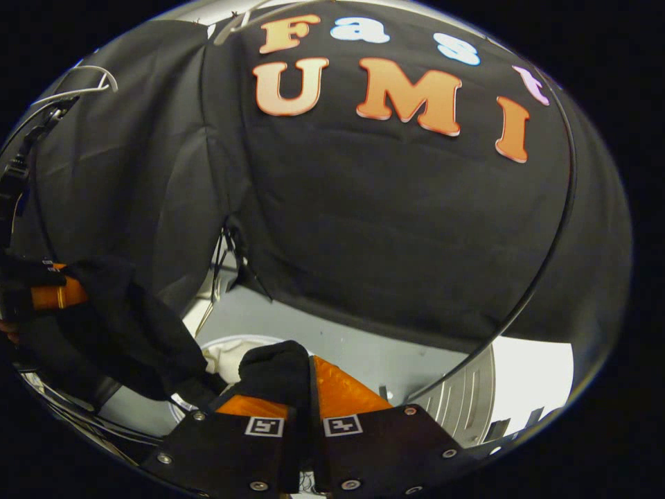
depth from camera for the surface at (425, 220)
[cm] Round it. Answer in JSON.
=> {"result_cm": 80}
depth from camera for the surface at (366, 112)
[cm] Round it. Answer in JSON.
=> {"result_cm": 68}
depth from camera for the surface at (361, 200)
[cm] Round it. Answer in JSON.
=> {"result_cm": 85}
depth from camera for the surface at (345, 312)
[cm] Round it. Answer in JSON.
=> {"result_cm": 109}
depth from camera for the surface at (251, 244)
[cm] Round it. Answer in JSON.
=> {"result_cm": 111}
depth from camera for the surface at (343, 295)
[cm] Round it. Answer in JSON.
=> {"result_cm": 105}
